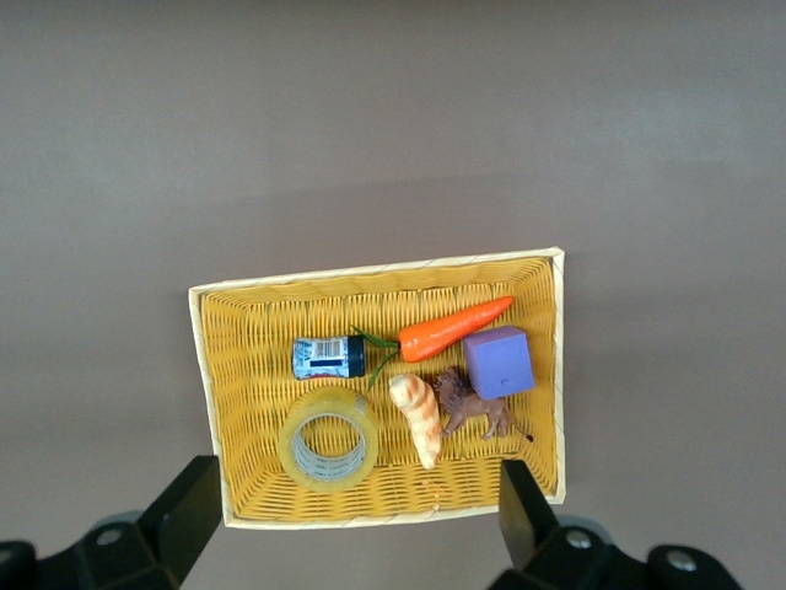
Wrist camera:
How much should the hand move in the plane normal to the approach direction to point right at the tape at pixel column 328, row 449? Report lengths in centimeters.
Left by 6.8 cm; down by 17.4 cm.
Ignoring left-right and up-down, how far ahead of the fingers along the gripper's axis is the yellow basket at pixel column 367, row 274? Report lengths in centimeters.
31.6 cm.
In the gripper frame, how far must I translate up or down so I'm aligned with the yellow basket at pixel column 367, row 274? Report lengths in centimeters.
Up by 4.6 cm.
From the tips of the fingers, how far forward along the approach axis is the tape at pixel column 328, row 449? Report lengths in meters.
0.401 m.
